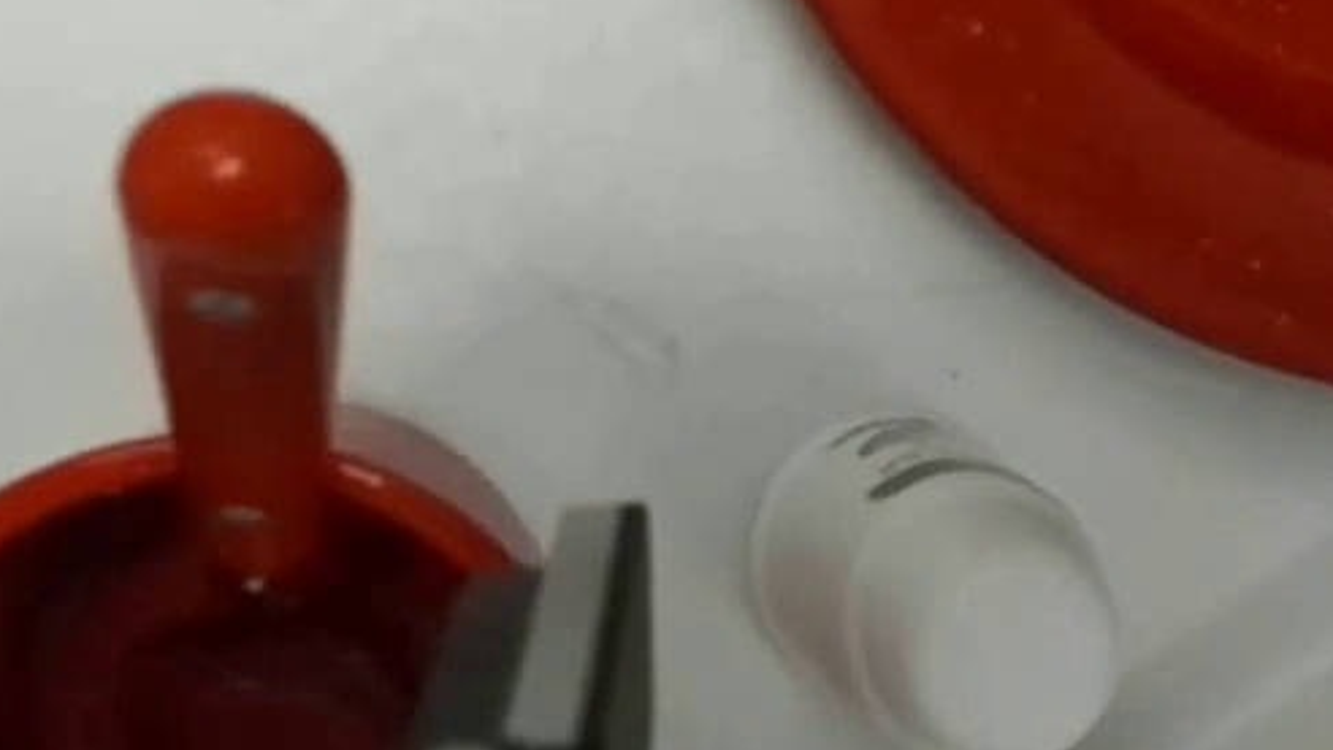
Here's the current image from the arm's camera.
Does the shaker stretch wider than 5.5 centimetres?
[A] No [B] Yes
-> [A]
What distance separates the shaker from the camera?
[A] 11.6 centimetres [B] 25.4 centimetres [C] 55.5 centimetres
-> [B]
